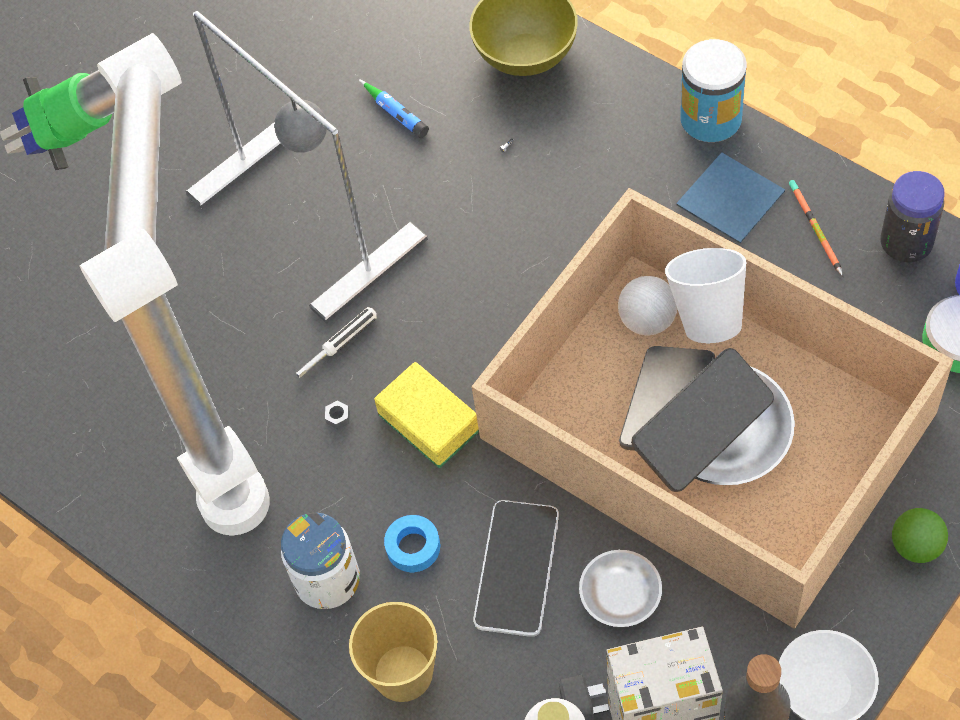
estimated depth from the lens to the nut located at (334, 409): 6.5 feet.
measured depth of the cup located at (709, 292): 6.1 feet.
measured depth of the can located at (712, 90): 6.7 feet.
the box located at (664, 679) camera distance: 5.4 feet.
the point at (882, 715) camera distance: 8.6 feet.
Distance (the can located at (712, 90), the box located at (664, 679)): 2.4 feet.
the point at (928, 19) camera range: 10.6 feet.
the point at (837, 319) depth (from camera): 6.2 feet.
